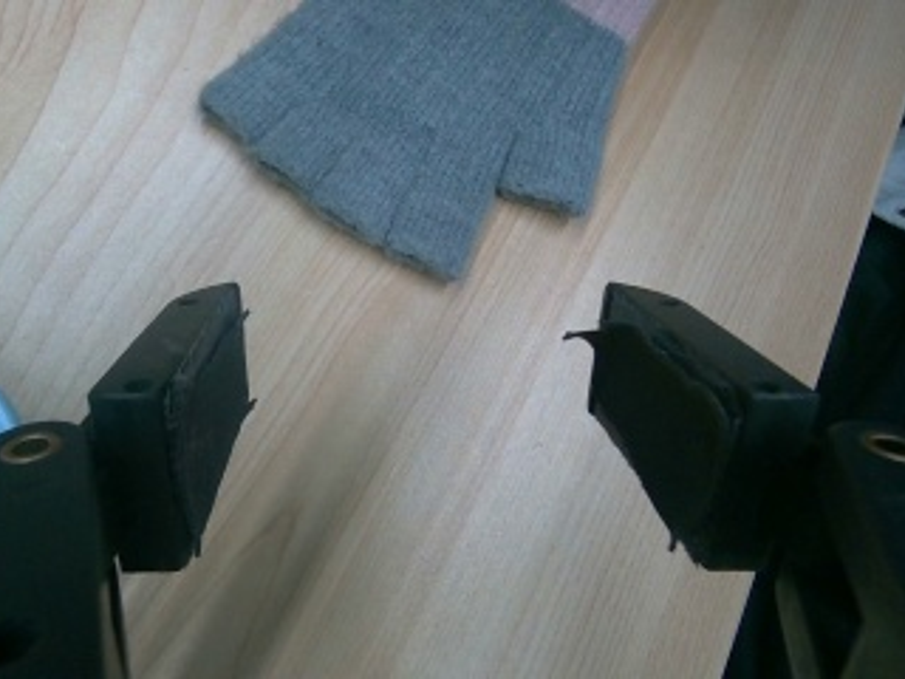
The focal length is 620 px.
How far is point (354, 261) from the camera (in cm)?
17.9
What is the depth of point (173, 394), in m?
0.076
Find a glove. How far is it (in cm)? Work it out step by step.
Pixel: (411, 106)
Edges: (241, 140), (600, 140)
Size in pixels = 600 - 241 = 359 px
Real size ≈ 11.4 cm
Depth = focal length × real size / size in pixels = 620 × 11.4 / 359 = 19.7 cm
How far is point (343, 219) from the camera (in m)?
0.177
